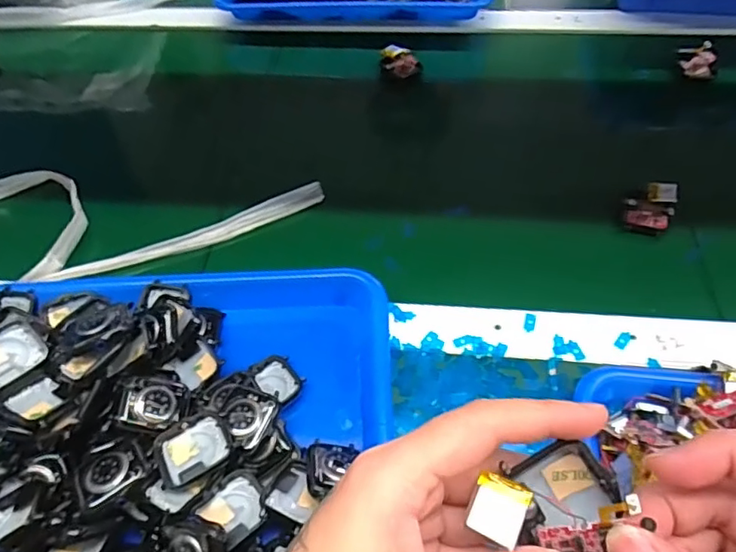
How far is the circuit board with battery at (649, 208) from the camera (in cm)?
48.2
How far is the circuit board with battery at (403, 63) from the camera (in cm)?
62.4
